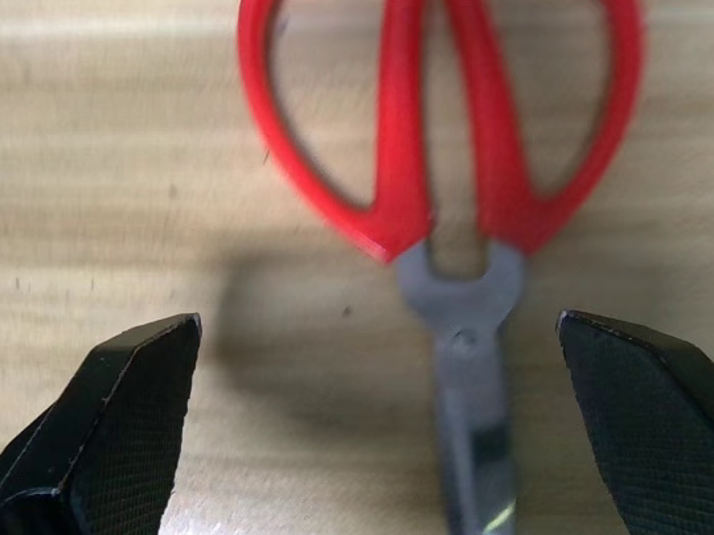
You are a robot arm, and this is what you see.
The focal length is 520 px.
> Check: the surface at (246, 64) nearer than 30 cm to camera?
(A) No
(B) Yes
(B) Yes
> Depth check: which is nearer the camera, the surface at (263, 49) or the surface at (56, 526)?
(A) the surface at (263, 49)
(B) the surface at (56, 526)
(B) the surface at (56, 526)
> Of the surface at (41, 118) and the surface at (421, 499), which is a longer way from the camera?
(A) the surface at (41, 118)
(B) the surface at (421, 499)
(A) the surface at (41, 118)
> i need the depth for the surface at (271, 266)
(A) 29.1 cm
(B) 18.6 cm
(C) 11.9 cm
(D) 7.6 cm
(C) 11.9 cm
